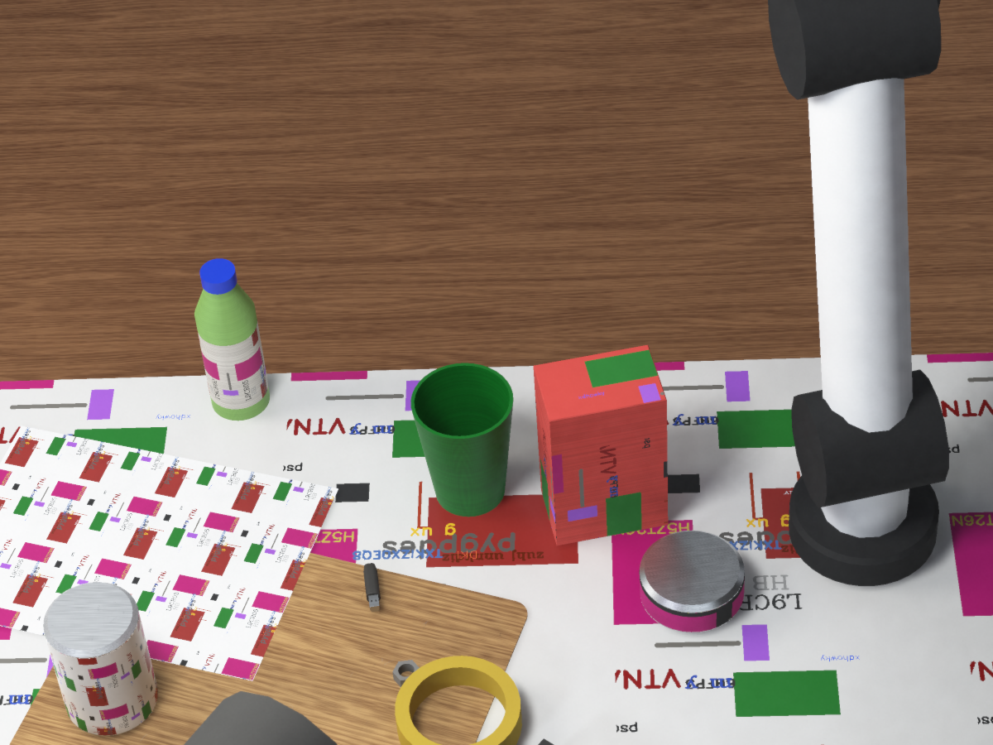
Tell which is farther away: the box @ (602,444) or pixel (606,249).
pixel (606,249)
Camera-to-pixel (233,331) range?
~2.24m
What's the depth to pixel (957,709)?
~2.07m
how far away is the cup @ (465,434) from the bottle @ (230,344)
~0.21m
